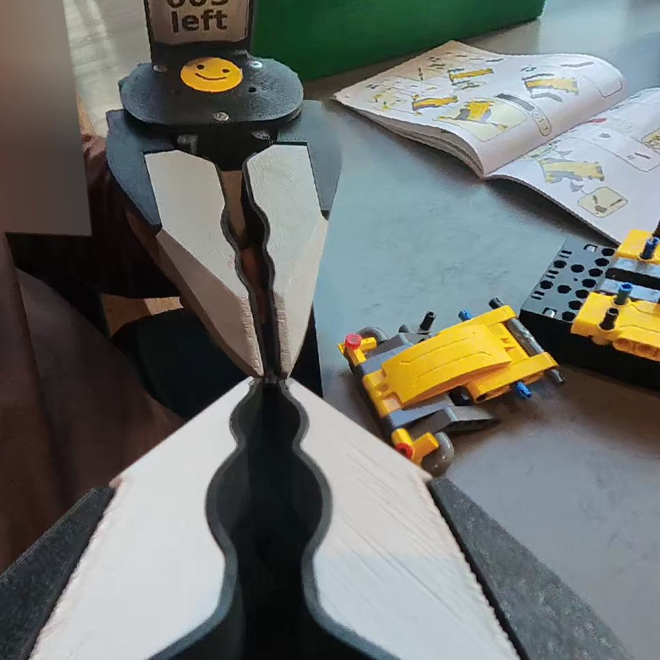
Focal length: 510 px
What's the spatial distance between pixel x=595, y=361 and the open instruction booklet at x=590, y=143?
Approximately 0.177 m

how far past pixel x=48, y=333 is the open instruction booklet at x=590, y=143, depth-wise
Approximately 0.091 m

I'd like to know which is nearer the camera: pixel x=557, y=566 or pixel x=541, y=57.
Pixel x=557, y=566

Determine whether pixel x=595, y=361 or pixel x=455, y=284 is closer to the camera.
Pixel x=595, y=361

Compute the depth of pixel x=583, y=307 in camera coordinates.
Approximately 0.241 m

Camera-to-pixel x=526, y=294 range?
Approximately 0.298 m

